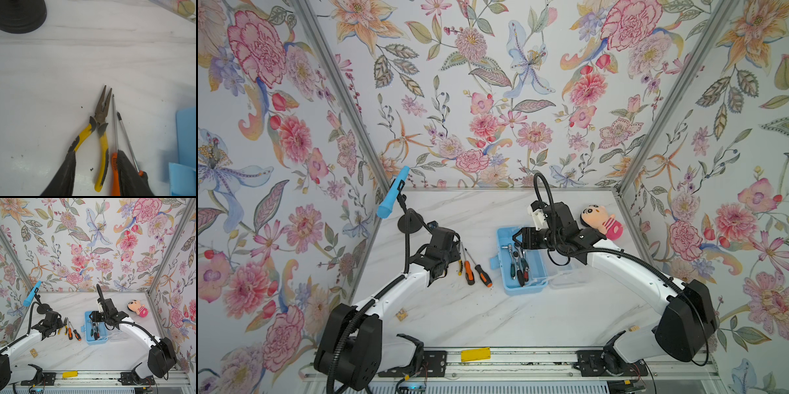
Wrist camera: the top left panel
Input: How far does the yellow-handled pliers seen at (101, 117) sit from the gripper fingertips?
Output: About 0.105 m.
